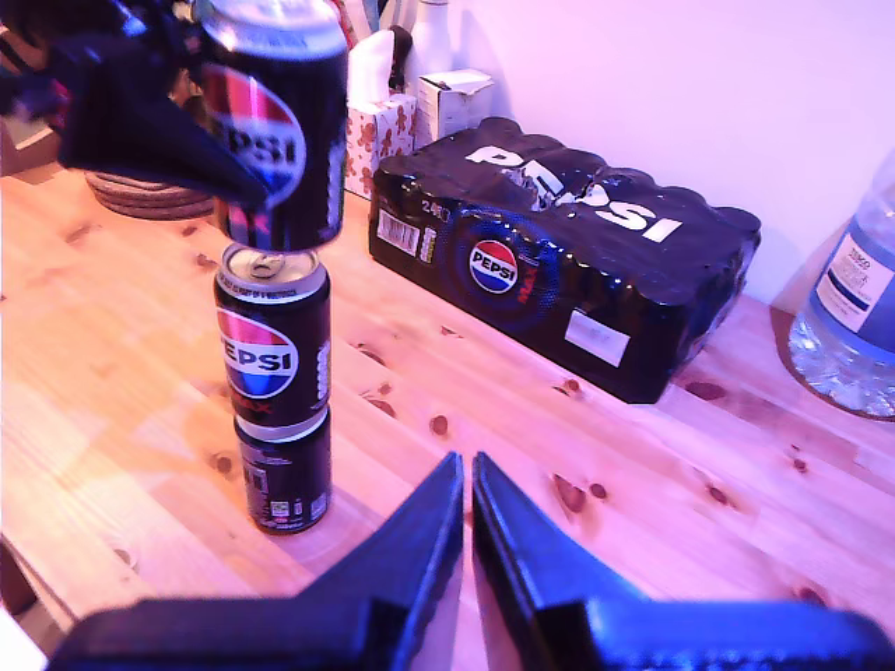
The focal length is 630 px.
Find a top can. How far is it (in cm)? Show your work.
Position in the image: (271, 28)
Edges: (206, 30), (340, 30)
Span in pixels = 340 - 206 = 134 px
Real span: about 5.5 cm
Distance from the camera = focal length * real span / span in pixels = 630 * 5.5 / 134 = 25.9 cm
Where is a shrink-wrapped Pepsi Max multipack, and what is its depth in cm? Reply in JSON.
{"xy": [610, 271], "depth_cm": 59.0}
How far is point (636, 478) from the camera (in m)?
0.557
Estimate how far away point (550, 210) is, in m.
0.671
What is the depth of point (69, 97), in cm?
24.9
